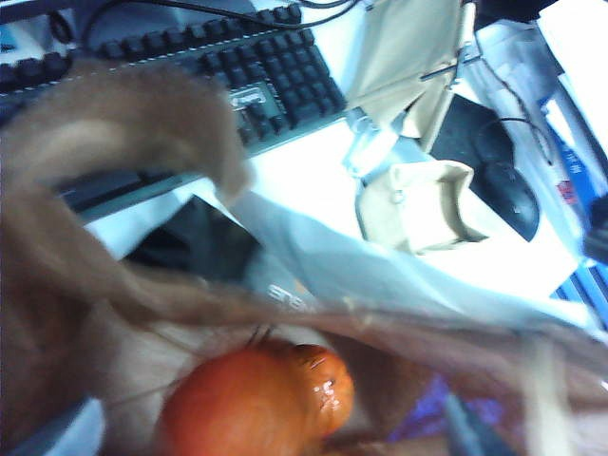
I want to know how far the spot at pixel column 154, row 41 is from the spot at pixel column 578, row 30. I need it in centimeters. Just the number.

51.4

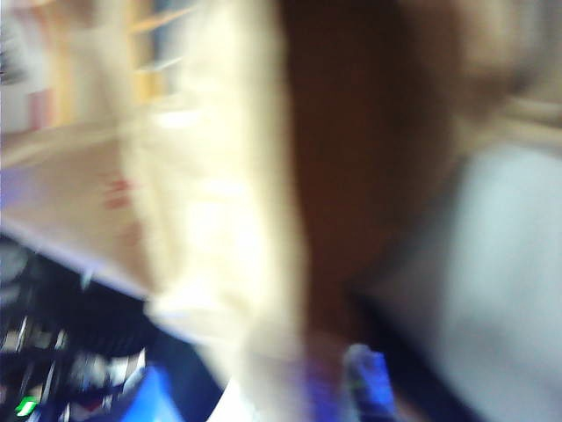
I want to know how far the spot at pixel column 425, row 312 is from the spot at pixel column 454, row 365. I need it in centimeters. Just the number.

2.1

